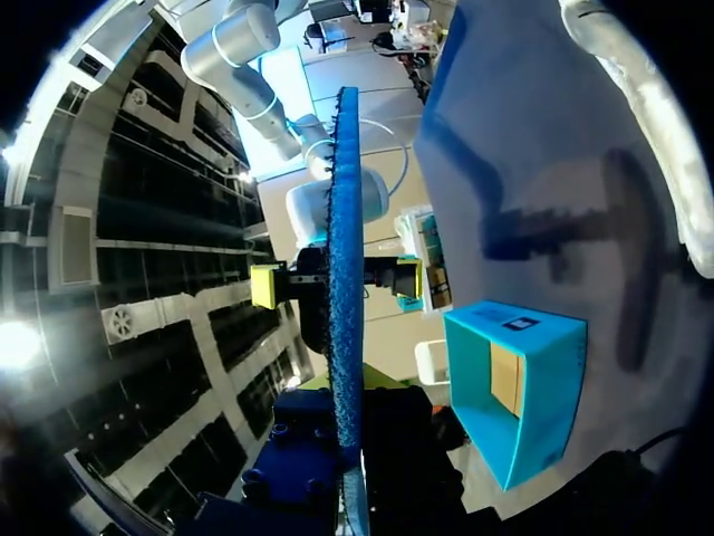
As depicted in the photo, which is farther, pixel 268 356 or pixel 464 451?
pixel 268 356

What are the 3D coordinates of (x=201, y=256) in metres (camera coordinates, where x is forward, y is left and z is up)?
(4.308, 3.306, 0.374)

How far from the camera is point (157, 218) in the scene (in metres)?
3.207

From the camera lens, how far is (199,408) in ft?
10.848

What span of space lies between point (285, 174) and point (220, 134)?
5.015 meters

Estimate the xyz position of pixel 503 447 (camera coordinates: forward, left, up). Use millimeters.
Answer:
(330, -324, -377)

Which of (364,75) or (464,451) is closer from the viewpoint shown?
(364,75)

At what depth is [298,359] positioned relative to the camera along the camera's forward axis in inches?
276.62

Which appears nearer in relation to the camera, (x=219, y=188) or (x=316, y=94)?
(x=316, y=94)

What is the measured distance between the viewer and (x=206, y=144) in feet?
14.310

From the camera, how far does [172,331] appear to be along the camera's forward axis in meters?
3.303

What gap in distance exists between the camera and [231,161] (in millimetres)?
5326

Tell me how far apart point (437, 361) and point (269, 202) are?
2165mm

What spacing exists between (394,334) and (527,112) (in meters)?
2.337

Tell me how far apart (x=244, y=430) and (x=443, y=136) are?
20.306 feet

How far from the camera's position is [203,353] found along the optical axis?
12.794 ft

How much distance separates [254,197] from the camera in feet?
20.542

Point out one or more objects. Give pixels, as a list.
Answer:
- insole (347,280)
